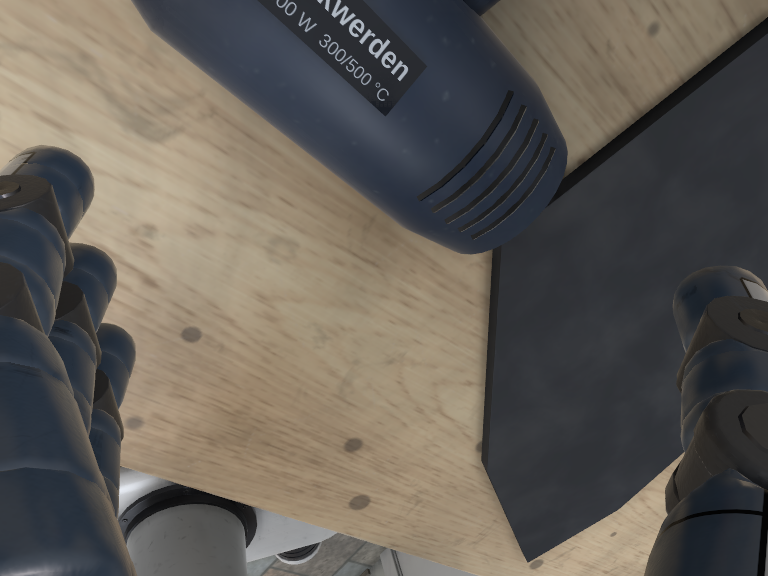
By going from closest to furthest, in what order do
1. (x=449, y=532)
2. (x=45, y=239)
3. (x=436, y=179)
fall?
(x=45, y=239), (x=436, y=179), (x=449, y=532)

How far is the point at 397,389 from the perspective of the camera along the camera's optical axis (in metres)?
0.320

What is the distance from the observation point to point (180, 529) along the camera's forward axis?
2.412 ft

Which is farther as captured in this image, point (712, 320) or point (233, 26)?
point (233, 26)

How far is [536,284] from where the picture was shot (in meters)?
0.294

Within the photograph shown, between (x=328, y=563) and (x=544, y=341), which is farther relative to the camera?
(x=328, y=563)

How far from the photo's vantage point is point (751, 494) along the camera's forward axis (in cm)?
7.5

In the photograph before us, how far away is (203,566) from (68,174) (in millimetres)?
712

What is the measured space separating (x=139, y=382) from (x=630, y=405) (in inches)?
11.60

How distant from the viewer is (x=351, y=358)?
30.0cm

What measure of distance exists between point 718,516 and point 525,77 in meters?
0.153

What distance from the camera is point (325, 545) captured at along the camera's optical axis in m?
1.828

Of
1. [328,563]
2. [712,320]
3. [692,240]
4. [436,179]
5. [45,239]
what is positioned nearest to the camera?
[45,239]

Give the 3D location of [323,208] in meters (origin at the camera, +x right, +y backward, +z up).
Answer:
(-0.027, -0.252, 0.035)

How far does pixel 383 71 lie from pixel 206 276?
137 millimetres

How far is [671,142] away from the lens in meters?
0.270

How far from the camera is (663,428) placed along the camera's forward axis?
0.389 m

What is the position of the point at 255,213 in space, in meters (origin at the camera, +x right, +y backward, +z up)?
(-0.056, -0.245, 0.032)

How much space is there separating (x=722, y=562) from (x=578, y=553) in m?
0.456

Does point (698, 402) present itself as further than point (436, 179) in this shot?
No

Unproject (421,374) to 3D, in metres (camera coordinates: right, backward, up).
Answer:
(0.021, -0.319, -0.049)

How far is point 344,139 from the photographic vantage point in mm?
172

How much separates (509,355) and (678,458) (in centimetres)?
21.5
